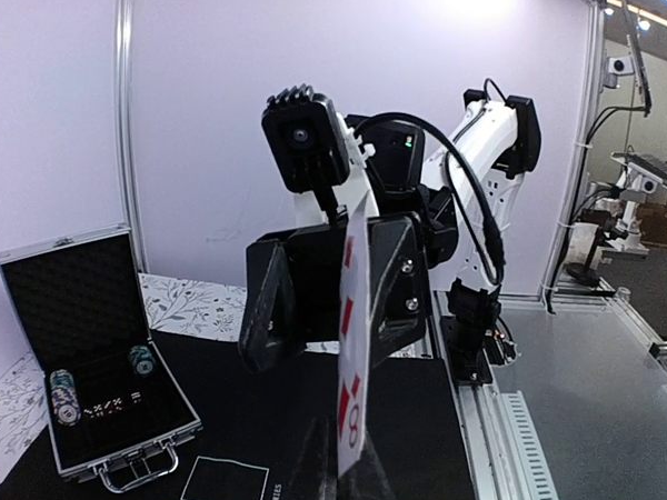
**Question:** Can you tell how far the spot at column 460, row 439 is from the camera in cm? Roughly is fine. Spell it out.
**Answer:** forty-six centimetres

**Question:** Ranking the spot at column 255, row 51 and the spot at column 551, row 435 by distance from the camera, which comes out farther?
**Answer:** the spot at column 255, row 51

**Question:** Guess how far the spot at column 409, row 79 is from the lens. Use cm. Roughly is fine. Spell it out.
**Answer:** sixty-eight centimetres

**Question:** what depth is the spot at column 372, row 93 at
Use cm. Roughly is fine. Spell it out.
**Answer:** seventy centimetres

**Question:** Estimate, in the real 3D scene, the distance from the spot at column 460, row 439 to the spot at column 372, row 93. Use cm. Roughly is fine. Spell it out.
**Answer:** sixty-three centimetres

**Question:** Compare the depth of the spot at column 108, row 57 and the spot at column 45, row 19. Which is farther?
**Answer:** the spot at column 108, row 57

